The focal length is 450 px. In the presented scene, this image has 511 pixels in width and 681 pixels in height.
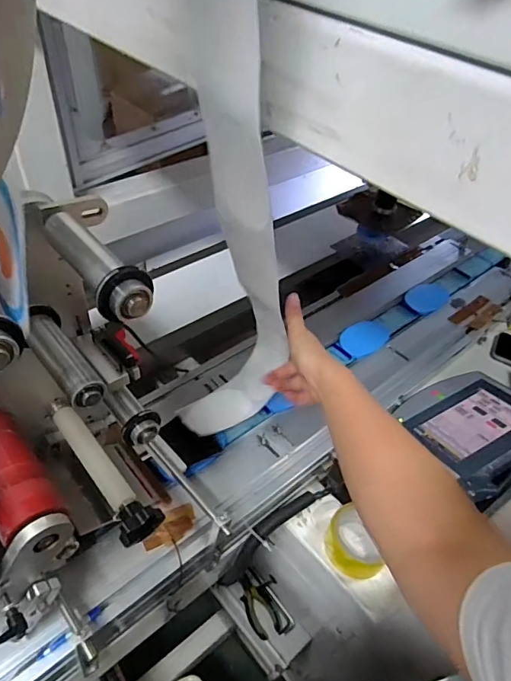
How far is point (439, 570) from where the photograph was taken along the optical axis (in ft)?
1.065

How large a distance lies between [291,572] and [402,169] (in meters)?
0.673

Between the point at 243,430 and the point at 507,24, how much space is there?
0.535 meters

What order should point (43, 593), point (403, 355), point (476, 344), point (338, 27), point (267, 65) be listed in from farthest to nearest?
point (476, 344) > point (403, 355) > point (43, 593) > point (267, 65) > point (338, 27)

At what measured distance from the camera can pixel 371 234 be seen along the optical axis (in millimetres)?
1066

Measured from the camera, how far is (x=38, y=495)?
39.7cm

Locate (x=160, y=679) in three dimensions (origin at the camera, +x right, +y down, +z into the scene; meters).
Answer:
(-0.222, 0.789, 0.947)

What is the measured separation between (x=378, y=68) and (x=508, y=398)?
0.600 m

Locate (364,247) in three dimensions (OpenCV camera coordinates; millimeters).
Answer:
(244, -200, 1079)

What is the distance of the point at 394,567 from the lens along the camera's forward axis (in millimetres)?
359

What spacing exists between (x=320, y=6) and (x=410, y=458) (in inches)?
13.31

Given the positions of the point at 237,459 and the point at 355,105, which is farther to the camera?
the point at 237,459

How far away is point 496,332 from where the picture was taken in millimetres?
935

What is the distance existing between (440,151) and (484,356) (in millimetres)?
734

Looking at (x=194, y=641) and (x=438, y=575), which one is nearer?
(x=438, y=575)

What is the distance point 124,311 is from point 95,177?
0.956 meters

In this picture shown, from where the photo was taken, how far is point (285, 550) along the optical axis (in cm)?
72.3

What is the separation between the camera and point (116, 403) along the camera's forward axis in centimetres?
44.8

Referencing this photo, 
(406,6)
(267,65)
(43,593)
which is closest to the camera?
(406,6)

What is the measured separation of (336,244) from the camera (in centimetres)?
108.6

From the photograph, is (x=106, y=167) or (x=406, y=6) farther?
(x=106, y=167)

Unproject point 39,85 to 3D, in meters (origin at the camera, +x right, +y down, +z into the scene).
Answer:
(-0.390, -0.446, 0.866)

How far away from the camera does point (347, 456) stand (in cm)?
43.4
